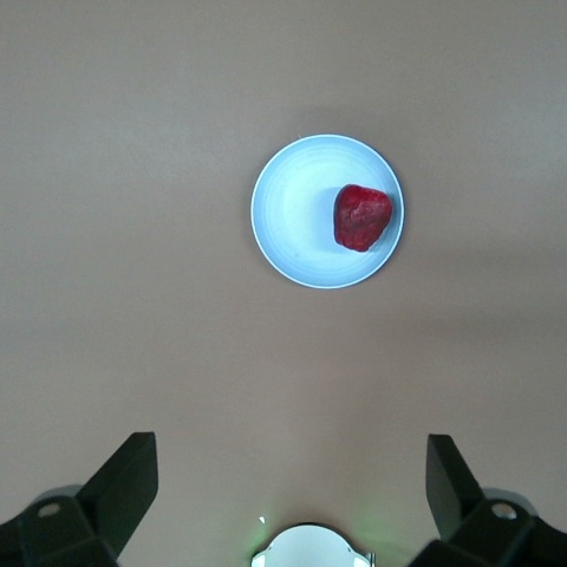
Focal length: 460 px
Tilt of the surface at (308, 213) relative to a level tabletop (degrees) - 0 degrees
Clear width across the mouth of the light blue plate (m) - 0.19 metres
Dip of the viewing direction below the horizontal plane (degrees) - 76 degrees
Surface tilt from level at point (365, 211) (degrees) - 9 degrees
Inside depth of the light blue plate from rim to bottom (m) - 0.02 metres
